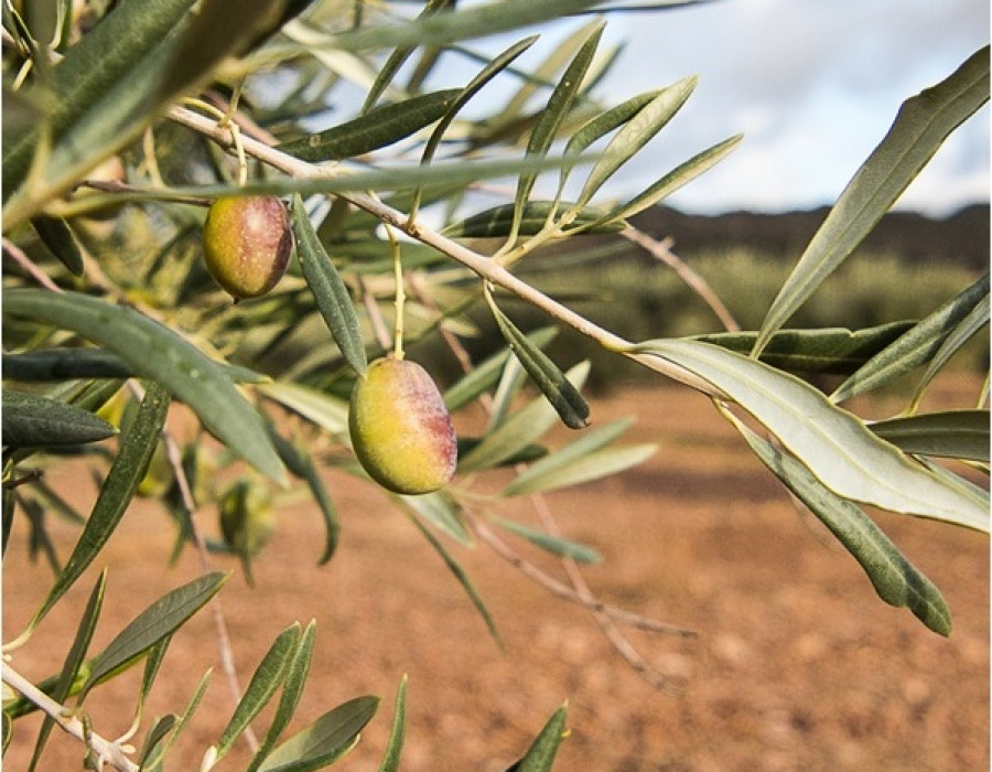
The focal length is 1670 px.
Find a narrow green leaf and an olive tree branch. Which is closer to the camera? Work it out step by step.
Narrow green leaf: pixel (158, 364), depth ≈ 20.4 cm
Olive tree branch: pixel (437, 244), depth ≈ 26.3 cm
Depths: 20.4 < 26.3
Closer: narrow green leaf
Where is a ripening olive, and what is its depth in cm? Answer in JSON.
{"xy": [402, 428], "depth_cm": 27.1}
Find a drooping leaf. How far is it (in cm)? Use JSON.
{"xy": [115, 492], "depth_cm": 27.4}
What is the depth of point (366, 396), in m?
0.27
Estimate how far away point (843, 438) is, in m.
0.23
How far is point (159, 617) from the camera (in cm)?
27.1
